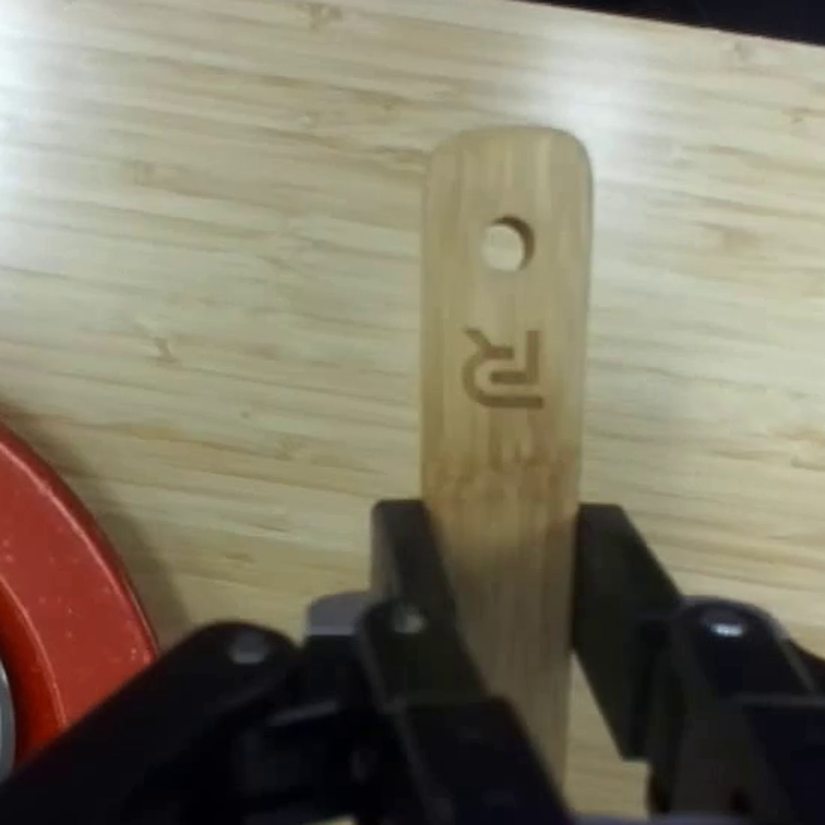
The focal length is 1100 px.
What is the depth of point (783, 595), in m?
0.312
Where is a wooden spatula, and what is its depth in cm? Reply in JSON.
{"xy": [508, 186], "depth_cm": 15.3}
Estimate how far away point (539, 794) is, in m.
0.090
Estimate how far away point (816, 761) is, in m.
0.095
